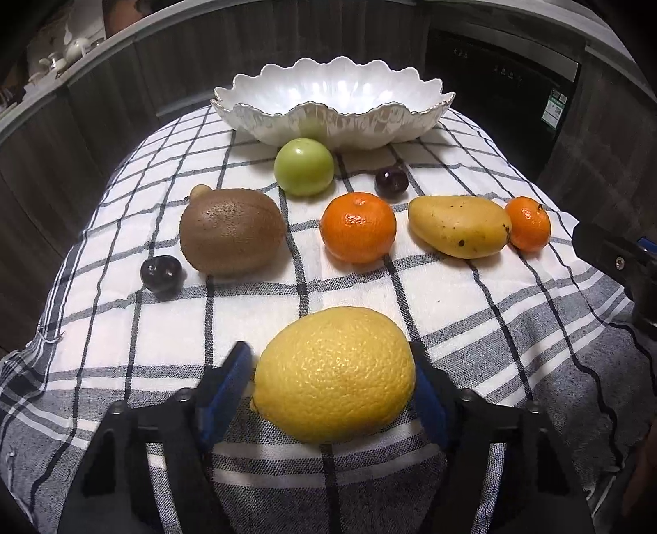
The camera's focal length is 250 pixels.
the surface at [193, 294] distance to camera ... 15cm
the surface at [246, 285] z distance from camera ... 15cm
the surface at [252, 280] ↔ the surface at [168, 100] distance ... 93cm
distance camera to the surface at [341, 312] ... 9cm
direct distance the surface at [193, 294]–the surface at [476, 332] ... 18cm
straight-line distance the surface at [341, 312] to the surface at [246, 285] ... 8cm
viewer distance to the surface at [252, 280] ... 15cm
